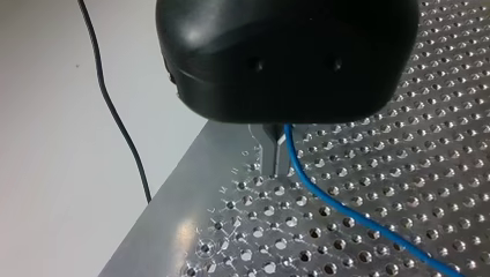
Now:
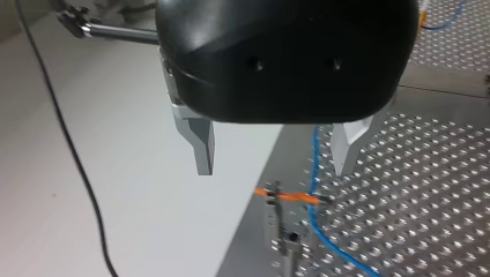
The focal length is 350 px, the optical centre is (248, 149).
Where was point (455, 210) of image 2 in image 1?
[458, 93]
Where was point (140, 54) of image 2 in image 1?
out of view
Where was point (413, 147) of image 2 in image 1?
[433, 27]
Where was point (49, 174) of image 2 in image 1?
[71, 45]
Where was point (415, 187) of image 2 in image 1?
[423, 67]
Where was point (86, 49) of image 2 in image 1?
out of view
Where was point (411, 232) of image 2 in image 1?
[406, 108]
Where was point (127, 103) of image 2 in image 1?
out of view
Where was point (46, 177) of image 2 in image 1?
[69, 47]
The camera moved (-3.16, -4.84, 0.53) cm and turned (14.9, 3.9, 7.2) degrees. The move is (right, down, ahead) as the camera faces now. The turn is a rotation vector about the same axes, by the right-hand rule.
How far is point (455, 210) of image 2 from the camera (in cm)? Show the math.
Same point in image 1: (458, 93)
Lens distortion: small
Without the rotation = (458, 93) rotated by (-14.9, -3.9, -7.2) degrees = (421, 162)
Parallax in y = 162 − 210 = -48 px
Pixels from centre = 162 − 149 = 13 px
Depth = (focal length × move down − pixels from centre × move ahead) / parallax = (350 × (-4.84) − 13 × 0.53) / (-48) = (-1694 − 6.89) / (-48) = -1700.89 / (-48) = 35.4 cm
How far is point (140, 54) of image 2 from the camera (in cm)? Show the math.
Same point in image 1: out of view, so can't triangulate
Estimated depth ≈ 196.1 cm
